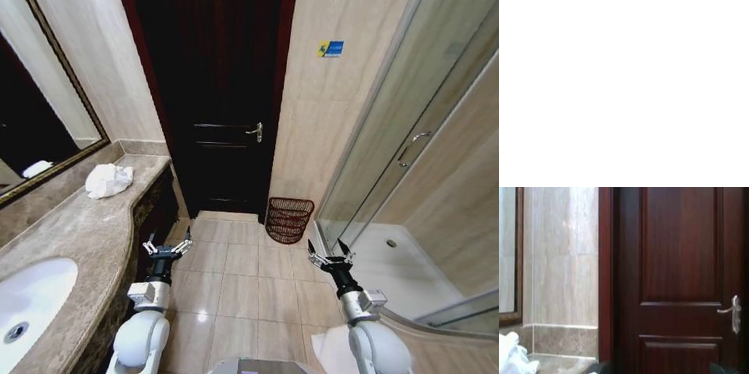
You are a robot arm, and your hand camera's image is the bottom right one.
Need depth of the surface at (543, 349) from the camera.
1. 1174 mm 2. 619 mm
1. 1174 mm
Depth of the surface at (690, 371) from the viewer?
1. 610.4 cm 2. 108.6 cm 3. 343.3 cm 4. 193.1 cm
2. 108.6 cm
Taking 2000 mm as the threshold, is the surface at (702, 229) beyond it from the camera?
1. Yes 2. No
2. No
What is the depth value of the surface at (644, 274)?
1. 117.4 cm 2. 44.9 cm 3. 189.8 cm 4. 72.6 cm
1. 117.4 cm
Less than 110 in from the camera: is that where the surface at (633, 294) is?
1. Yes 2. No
1. Yes
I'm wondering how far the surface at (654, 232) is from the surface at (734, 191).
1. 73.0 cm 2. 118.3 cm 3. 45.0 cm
3. 45.0 cm
